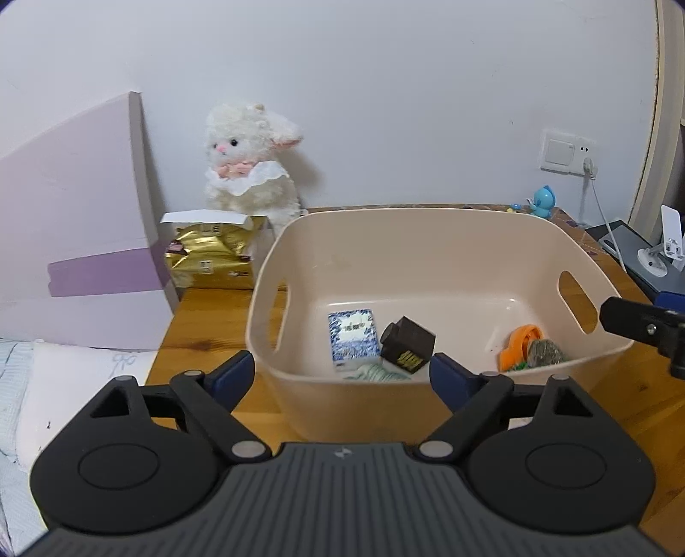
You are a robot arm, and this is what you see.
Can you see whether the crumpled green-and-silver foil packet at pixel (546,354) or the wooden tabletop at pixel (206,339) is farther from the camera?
the wooden tabletop
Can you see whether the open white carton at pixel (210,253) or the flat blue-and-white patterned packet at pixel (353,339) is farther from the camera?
the open white carton
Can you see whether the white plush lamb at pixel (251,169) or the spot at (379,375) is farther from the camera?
the white plush lamb at pixel (251,169)
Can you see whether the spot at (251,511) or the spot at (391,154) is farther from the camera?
the spot at (391,154)
